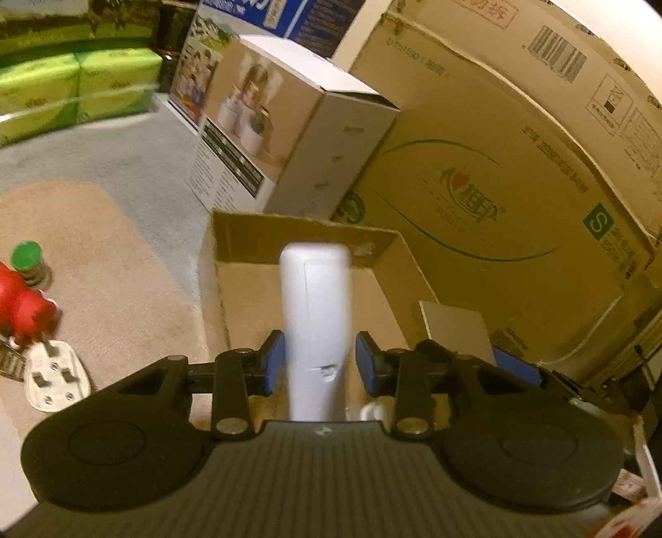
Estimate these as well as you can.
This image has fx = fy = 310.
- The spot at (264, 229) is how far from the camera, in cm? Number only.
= 26.7
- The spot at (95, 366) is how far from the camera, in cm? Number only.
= 16.9
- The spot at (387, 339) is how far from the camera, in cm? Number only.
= 31.8
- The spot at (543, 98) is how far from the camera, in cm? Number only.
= 20.4
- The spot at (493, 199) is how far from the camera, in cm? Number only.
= 27.0
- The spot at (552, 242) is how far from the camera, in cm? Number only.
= 24.6
